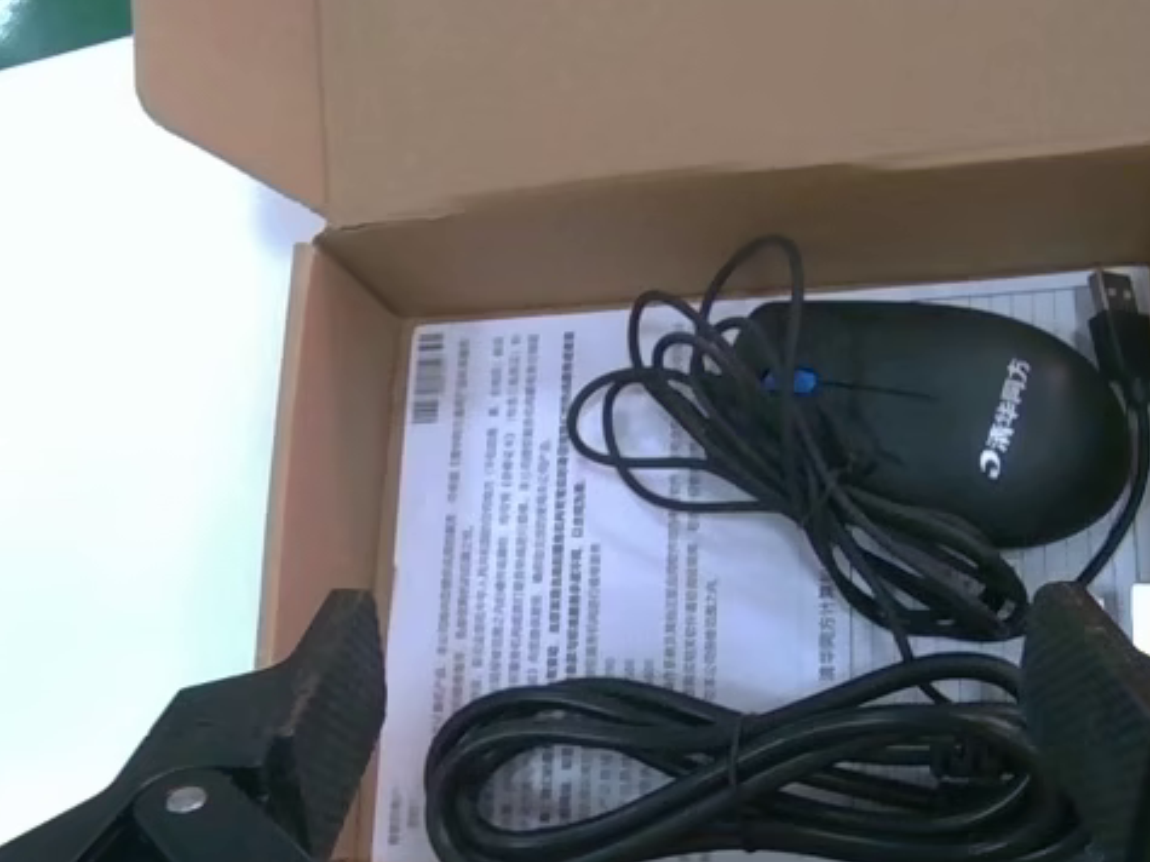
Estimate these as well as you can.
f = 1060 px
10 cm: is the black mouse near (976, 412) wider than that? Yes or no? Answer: no
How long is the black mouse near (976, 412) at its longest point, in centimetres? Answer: 8.7 cm
